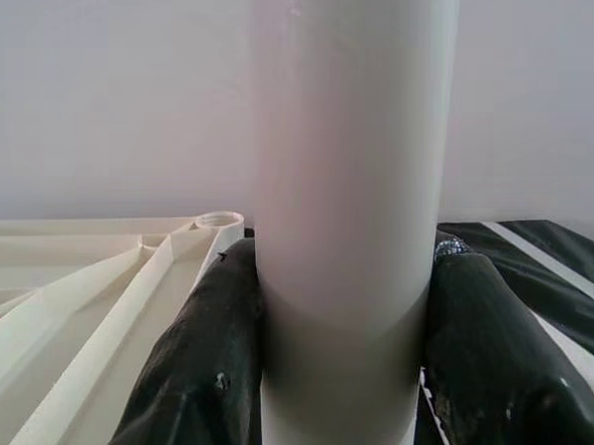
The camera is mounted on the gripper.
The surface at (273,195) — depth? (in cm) 6.8 centimetres.
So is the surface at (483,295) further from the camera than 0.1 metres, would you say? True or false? False.
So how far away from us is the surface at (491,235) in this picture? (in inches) 22.3 inches.
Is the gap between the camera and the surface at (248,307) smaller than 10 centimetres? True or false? True.
